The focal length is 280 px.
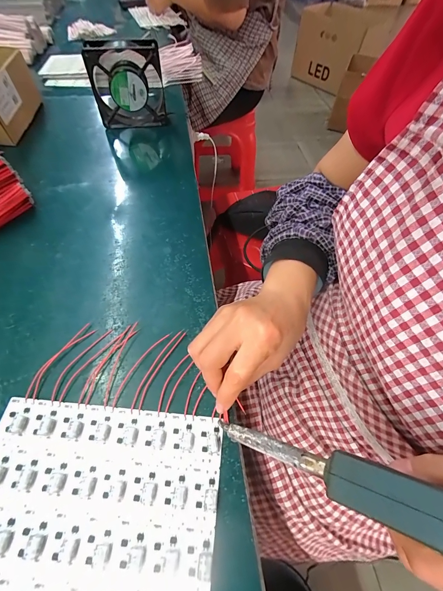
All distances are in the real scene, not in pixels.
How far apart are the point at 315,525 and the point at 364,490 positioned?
0.646 feet

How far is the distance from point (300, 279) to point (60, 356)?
263 mm

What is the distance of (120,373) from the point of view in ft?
0.94

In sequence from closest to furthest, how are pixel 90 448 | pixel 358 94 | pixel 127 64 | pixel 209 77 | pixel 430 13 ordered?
pixel 430 13, pixel 90 448, pixel 358 94, pixel 127 64, pixel 209 77

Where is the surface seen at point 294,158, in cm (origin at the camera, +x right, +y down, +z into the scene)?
(48.8, -91.4, 187.8)

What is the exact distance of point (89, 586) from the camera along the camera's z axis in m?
0.20

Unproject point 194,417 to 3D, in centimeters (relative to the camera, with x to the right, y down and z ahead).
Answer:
(-2.6, 11.5, 26.5)

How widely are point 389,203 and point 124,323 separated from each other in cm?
27.3

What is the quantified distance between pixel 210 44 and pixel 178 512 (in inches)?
47.71

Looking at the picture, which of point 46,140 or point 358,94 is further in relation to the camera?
point 46,140

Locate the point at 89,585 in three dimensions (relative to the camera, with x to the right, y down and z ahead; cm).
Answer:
(-9.4, 20.7, 20.1)

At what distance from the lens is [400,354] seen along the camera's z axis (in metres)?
0.20

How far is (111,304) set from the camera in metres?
0.33

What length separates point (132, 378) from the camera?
0.932 feet

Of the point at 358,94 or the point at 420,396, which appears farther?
the point at 358,94

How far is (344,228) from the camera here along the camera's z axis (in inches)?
9.41

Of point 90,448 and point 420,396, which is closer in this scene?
point 420,396

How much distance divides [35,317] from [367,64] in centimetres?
241.3

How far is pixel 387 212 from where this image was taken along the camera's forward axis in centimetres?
19.7

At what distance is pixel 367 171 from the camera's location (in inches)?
8.29

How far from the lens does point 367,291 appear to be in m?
0.21

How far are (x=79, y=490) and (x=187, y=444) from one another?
9.3 cm

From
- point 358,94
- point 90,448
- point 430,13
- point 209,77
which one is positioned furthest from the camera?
point 209,77
